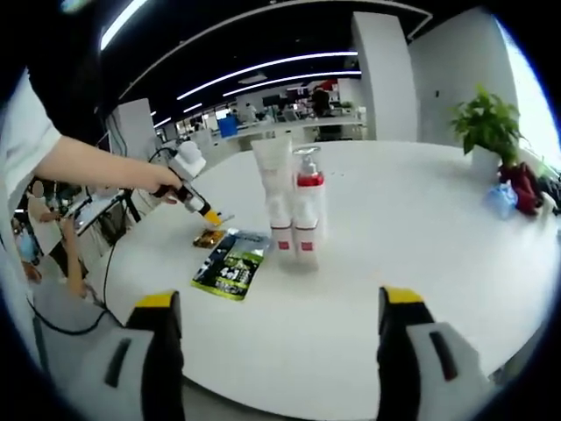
**How far does the camera sit from pixel x=275, y=328?**
193 mm

**which is deeper pixel x=213, y=323 or pixel x=229, y=160**
pixel x=229, y=160

**Who's farther from the camera here, pixel x=348, y=279 or pixel x=369, y=87?**
pixel x=369, y=87

**Pixel x=263, y=220 — depth?**
415 mm

**Find the distance between pixel x=323, y=313 and the camera.**
200 mm

